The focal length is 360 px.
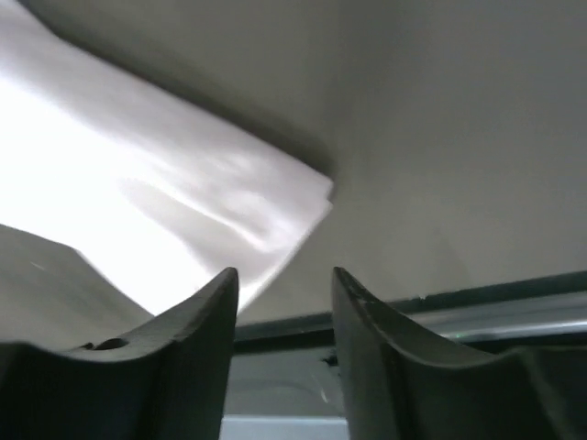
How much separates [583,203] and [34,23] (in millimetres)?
261

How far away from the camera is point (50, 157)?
21.6cm

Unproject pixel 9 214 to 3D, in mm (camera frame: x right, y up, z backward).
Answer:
(-214, 7, -268)

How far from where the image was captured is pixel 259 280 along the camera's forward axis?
0.24 m

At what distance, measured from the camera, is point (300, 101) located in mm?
158

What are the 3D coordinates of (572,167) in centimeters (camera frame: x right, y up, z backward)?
(11.5, 2.3, -14.6)

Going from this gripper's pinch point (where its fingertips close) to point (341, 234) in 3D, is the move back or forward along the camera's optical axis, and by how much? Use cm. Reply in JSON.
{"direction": "forward", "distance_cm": 5.5}

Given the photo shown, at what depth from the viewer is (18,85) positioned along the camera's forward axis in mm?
177

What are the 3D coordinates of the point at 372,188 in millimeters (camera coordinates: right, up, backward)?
(39, 17, -178)

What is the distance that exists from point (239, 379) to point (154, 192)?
0.24 meters

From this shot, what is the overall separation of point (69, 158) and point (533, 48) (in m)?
0.24

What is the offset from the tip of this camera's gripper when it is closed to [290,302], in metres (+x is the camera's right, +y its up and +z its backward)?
(0.001, -0.037, -0.111)

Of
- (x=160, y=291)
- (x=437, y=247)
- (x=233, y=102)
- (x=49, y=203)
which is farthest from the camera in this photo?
(x=160, y=291)

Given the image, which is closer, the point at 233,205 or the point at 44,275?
the point at 233,205

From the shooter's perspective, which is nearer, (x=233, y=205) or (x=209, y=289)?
(x=209, y=289)

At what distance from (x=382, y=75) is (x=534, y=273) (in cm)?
13.3

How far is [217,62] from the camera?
0.511 feet

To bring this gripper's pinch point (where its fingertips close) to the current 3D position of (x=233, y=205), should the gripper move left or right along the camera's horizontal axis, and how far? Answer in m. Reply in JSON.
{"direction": "left", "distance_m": 0.029}

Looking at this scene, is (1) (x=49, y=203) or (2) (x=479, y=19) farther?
(1) (x=49, y=203)

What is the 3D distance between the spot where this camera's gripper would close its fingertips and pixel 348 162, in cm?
6.2

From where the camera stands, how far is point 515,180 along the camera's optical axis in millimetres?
157

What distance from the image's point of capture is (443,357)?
61mm

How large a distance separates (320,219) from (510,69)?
107mm

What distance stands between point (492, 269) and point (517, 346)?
70 mm

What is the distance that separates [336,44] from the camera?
0.14 m

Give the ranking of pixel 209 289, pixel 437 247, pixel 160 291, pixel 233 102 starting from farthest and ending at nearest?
pixel 160 291, pixel 437 247, pixel 233 102, pixel 209 289

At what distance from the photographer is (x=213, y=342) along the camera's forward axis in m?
0.10
